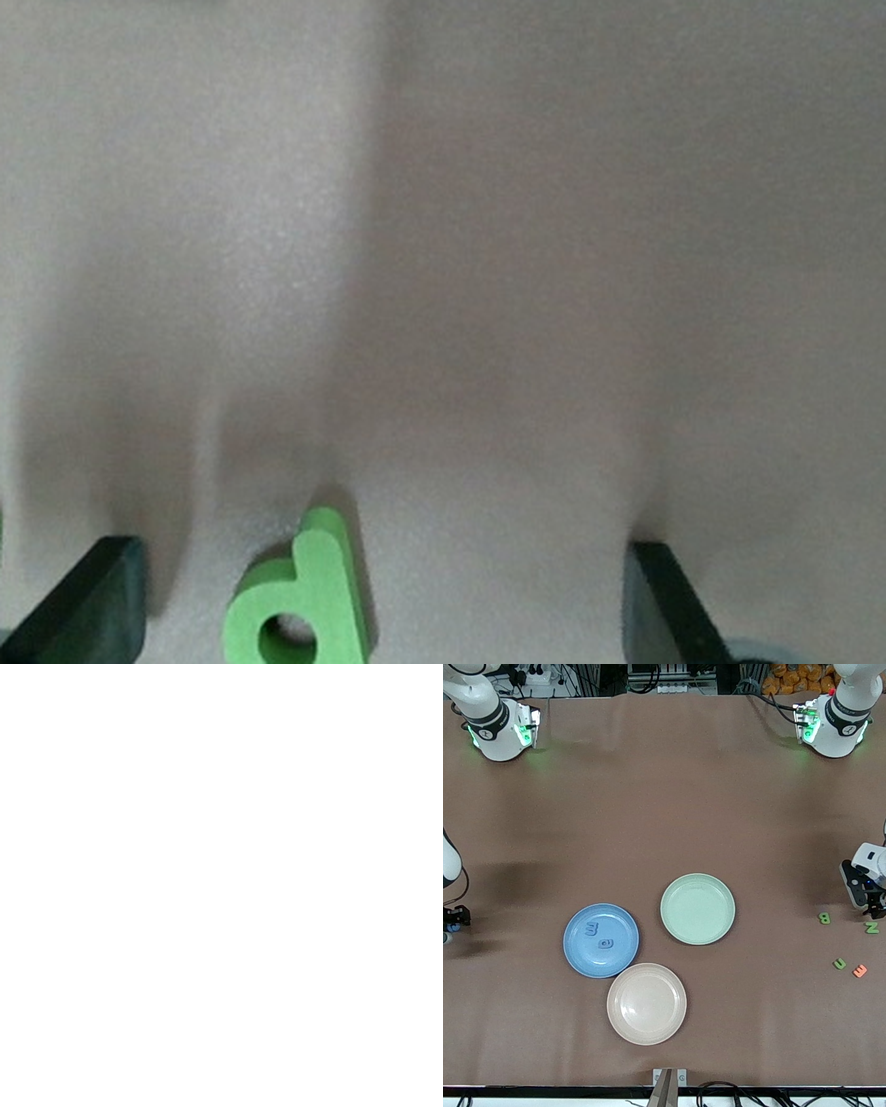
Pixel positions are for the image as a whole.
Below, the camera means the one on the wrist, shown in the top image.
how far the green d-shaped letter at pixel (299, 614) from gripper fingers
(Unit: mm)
Roughly 28 millimetres.
